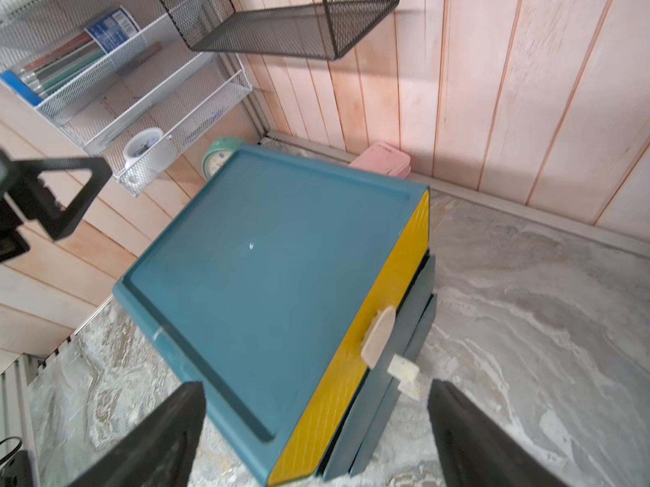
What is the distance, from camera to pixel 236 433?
14.7 centimetres

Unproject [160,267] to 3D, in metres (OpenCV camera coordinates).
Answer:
(-0.144, 0.019, 0.234)

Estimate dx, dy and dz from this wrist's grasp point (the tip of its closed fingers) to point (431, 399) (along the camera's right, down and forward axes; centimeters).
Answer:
(3.8, 0.0, -0.1)

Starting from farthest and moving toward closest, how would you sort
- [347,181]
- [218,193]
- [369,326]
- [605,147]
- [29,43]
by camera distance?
[29,43] > [605,147] > [218,193] > [347,181] > [369,326]

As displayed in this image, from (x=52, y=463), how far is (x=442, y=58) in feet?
2.681

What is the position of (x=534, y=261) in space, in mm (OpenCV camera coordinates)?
(271, 21, 358)

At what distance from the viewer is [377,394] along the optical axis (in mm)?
243

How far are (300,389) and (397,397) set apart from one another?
8.24 inches

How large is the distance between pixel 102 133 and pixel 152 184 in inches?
6.84

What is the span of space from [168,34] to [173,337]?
540 mm

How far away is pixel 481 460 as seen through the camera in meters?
0.066

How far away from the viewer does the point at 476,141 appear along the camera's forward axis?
1.374 feet

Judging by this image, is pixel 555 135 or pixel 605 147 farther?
pixel 555 135

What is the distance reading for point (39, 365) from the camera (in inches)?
22.08

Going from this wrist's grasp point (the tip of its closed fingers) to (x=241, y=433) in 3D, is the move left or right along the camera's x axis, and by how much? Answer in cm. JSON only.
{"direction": "left", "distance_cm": 4.3}

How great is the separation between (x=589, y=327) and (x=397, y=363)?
23.8 centimetres

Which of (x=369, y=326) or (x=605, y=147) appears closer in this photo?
(x=369, y=326)

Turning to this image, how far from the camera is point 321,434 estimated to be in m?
0.171

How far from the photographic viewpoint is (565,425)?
0.272 m

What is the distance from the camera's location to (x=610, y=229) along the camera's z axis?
372mm

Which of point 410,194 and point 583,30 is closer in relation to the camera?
point 410,194

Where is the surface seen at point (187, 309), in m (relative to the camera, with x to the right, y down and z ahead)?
(-0.103, 0.046, 0.201)

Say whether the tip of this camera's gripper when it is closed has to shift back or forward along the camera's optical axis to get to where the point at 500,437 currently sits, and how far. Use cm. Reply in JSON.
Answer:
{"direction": "back", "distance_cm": 3.1}

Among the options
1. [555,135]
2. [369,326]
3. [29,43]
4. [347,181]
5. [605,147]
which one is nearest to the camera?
[369,326]

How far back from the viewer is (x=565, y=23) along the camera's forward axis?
276mm

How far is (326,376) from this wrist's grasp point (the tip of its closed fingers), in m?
0.062

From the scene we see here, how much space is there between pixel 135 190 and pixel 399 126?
50.6cm
